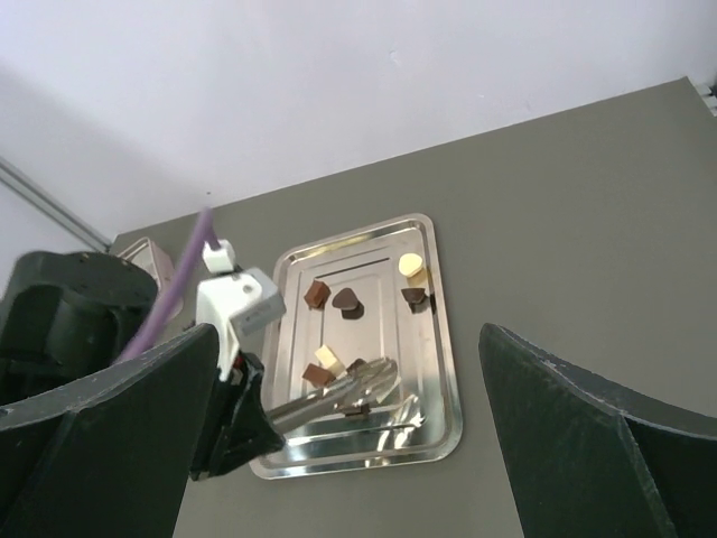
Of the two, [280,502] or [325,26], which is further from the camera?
[325,26]

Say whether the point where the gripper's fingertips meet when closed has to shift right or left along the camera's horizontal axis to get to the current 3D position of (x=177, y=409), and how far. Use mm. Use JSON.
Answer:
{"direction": "left", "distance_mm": 44}

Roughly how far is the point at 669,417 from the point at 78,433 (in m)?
0.100

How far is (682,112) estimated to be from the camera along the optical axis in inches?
22.59

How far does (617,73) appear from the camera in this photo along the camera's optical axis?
616 millimetres

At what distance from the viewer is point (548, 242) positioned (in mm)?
540

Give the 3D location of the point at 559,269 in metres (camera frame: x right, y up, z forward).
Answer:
(0.236, 0.004, 0.513)

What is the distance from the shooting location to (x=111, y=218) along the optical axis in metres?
0.954

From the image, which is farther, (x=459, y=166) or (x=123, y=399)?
(x=459, y=166)

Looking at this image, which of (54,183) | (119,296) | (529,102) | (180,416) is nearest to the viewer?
(180,416)

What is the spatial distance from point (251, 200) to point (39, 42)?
39.4cm

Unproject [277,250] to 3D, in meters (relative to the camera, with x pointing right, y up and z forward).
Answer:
(-0.136, 0.037, 0.738)

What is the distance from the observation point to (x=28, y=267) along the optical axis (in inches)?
9.05

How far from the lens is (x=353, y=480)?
46.7cm

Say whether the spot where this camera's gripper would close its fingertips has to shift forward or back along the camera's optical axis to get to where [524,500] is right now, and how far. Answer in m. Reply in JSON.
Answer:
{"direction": "back", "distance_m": 0.038}

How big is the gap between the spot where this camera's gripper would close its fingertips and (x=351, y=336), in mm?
433

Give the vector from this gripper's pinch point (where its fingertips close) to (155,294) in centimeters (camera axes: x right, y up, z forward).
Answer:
(-11.7, 0.8, 10.9)

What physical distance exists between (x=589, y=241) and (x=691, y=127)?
0.704 feet

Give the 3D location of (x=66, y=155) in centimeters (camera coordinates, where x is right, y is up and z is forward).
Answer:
(-55.0, 22.1, 81.8)

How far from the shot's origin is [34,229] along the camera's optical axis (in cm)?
88.2

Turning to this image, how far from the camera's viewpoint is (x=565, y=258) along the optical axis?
0.519m

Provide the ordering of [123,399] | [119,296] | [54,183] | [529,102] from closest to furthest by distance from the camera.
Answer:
[123,399] → [119,296] → [529,102] → [54,183]

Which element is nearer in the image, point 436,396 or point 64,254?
point 64,254

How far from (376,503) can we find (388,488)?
19mm

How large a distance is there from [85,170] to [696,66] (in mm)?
1031

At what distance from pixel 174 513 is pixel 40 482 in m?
0.058

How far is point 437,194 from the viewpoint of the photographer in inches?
26.20
